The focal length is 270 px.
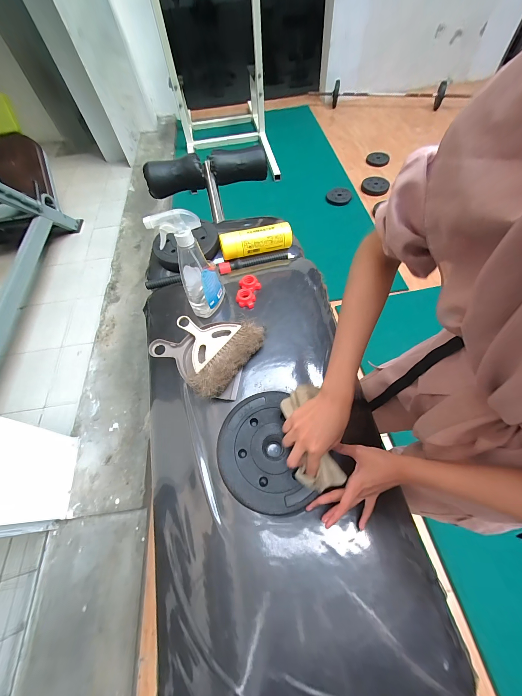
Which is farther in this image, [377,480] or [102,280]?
[102,280]

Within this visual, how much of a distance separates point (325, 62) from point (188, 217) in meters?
2.25

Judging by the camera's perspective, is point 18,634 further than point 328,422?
Yes

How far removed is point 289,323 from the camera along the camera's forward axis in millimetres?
574

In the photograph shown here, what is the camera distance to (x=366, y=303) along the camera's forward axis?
1.212ft

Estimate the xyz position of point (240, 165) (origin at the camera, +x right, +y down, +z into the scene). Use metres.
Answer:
(-0.082, -0.733, 1.076)

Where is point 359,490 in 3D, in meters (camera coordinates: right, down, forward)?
(0.144, 0.209, 0.393)

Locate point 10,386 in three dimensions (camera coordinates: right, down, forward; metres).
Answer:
(-1.485, 0.228, 1.589)

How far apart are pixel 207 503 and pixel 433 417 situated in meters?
0.38

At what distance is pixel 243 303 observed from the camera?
0.60 metres

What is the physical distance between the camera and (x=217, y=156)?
105.6 centimetres

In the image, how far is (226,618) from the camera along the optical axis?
0.39 m

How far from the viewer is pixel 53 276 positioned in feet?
6.37

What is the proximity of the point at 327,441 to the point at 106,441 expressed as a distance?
41.05 inches

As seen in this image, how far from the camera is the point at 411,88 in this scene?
6.517ft

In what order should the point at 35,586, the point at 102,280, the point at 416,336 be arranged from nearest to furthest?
the point at 416,336, the point at 35,586, the point at 102,280

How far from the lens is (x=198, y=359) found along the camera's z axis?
0.53 meters

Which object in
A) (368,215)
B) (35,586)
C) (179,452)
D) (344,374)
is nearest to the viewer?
(344,374)

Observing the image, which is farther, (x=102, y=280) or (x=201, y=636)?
(x=102, y=280)

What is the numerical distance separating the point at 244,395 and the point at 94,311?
168.1cm

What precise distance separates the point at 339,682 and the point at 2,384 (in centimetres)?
209.4

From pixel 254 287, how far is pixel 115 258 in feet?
4.64

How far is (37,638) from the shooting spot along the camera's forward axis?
82.1 centimetres
